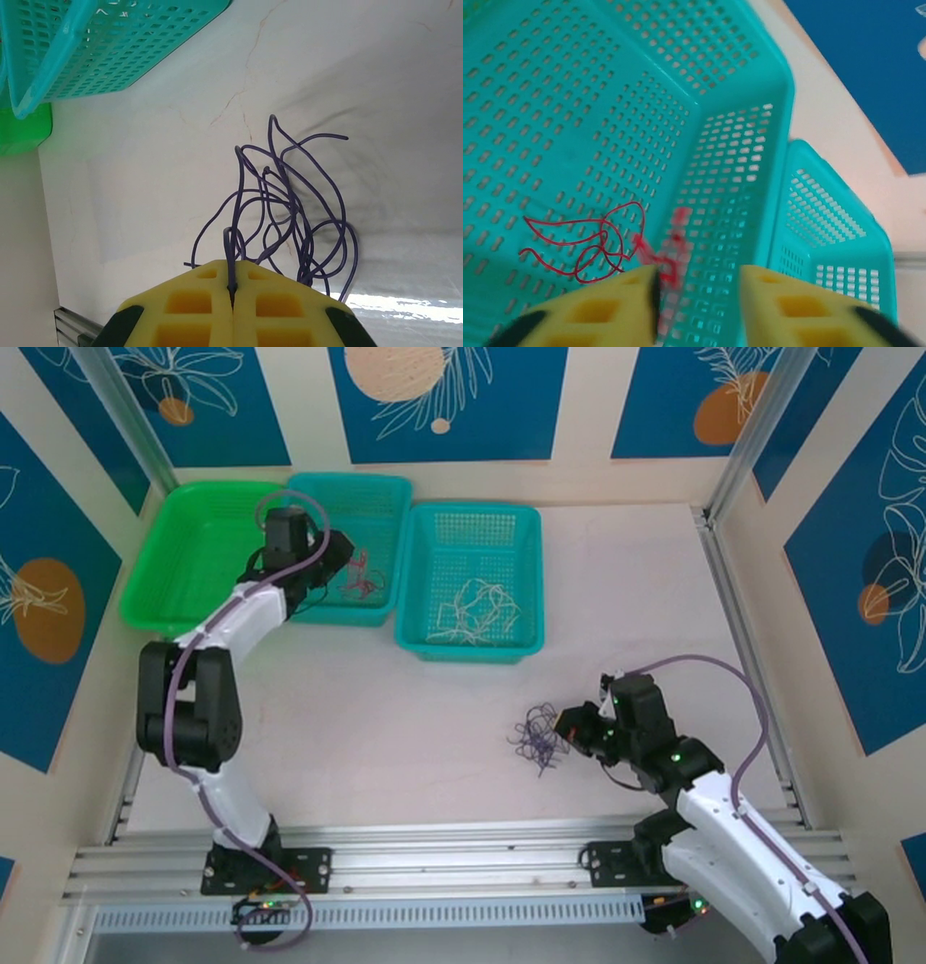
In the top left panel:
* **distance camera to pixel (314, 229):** 16.8 cm
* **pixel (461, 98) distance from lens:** 11.7 cm
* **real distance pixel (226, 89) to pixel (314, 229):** 11.9 cm
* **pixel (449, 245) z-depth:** 12.3 cm
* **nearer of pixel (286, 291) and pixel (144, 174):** pixel (286, 291)
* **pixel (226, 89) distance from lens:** 21.3 cm
